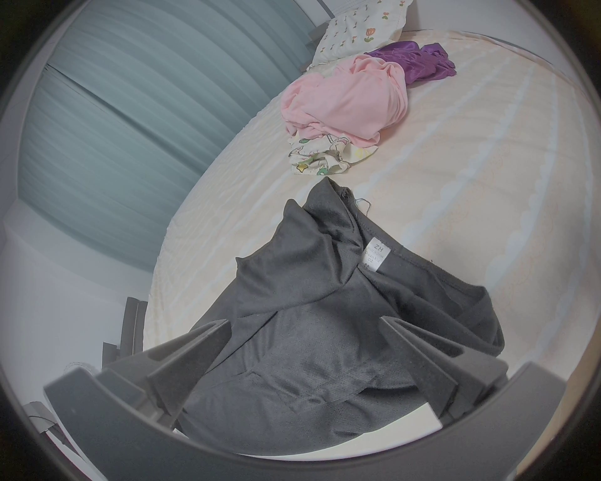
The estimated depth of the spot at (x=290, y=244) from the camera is 0.195 meters.
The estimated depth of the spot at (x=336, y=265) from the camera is 0.143 meters.
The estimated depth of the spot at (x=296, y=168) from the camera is 0.262 meters.
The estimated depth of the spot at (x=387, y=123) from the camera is 0.166 meters.
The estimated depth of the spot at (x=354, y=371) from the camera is 0.103 meters.
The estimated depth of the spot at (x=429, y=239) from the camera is 0.120 meters.
